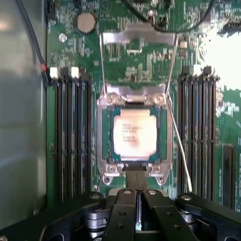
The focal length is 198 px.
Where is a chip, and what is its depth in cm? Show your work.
Pixel: (134, 136)
Edges: (135, 109), (135, 157)
Span in the image = 157 − 109 = 48 px
True span ≈ 4.8 cm
Distance from the camera = focal length × true span ÷ span in the image = 198 × 4.8 ÷ 48 = 19.8 cm
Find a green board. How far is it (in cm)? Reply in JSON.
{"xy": [226, 126], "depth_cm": 20.2}
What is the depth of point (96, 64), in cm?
20.4
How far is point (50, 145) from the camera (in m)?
0.205
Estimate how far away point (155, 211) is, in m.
0.088
